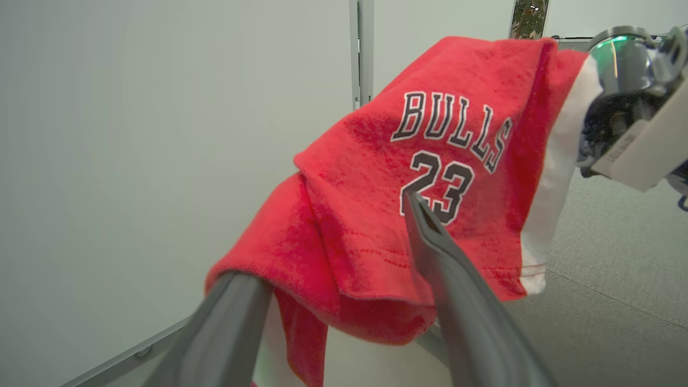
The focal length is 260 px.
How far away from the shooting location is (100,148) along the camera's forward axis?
409 millimetres

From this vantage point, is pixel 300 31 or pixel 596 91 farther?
pixel 300 31

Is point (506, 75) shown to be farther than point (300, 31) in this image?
No

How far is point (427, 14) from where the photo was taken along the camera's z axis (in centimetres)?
83.0

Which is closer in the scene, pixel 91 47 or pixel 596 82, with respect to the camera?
pixel 596 82

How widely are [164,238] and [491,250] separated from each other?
58.7cm

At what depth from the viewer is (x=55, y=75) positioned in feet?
1.135

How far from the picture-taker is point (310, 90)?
2.107 feet

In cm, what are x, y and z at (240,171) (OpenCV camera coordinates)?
(-23.2, -2.9, 58.6)

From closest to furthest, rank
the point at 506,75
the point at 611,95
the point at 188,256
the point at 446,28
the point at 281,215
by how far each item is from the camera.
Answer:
the point at 281,215 < the point at 611,95 < the point at 506,75 < the point at 188,256 < the point at 446,28

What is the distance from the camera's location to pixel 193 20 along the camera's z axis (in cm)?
43.7

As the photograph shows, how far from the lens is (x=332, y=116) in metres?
0.712

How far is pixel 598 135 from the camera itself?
12.1 centimetres

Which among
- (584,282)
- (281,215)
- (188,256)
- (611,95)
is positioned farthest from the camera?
(188,256)

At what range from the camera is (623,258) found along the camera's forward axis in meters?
0.348

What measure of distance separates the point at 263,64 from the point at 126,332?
63.6cm

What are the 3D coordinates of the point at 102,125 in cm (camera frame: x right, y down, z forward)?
(-38.7, -9.5, 40.3)

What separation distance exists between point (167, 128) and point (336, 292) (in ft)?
1.674

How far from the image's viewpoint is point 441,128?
0.118 meters

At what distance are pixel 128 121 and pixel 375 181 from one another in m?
0.499

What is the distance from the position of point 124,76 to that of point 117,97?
36mm

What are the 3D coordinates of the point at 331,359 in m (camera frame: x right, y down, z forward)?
(-0.027, 0.388, 0.570)

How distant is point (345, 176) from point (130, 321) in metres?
0.677
